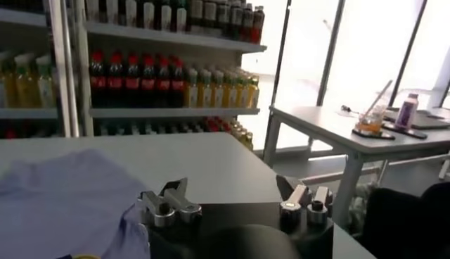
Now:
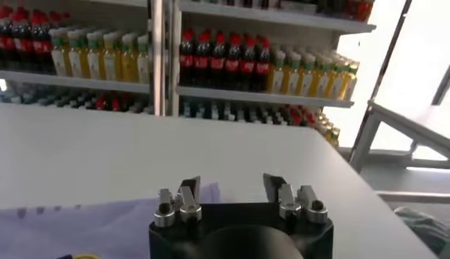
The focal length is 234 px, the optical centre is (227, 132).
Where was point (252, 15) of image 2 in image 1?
[162, 37]
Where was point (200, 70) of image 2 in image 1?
[115, 90]
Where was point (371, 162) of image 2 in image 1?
[280, 159]
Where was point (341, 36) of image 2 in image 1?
[243, 55]
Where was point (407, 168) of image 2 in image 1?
[309, 159]
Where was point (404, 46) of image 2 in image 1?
[291, 62]
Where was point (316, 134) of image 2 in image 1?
[232, 138]
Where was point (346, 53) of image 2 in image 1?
[248, 69]
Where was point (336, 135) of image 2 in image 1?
[250, 139]
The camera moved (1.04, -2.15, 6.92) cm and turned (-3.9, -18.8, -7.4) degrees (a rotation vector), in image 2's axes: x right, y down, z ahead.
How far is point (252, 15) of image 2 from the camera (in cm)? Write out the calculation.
Same point in image 1: (162, 37)
Lens distortion: small
Corrected for the turn = (162, 37) rotated by (3.9, 18.8, 7.4) degrees = (253, 18)
Shift in y = 18 - 15 = 3 px, too small to triangulate
Depth ≈ 97.6 cm
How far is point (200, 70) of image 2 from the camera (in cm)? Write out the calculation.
Same point in image 1: (115, 90)
Lens distortion: small
Corrected for the turn = (115, 90) rotated by (3.9, 18.8, 7.4) degrees = (205, 69)
Shift in x = 205 - 200 = 5 px, too small to triangulate
Depth ≈ 105.3 cm
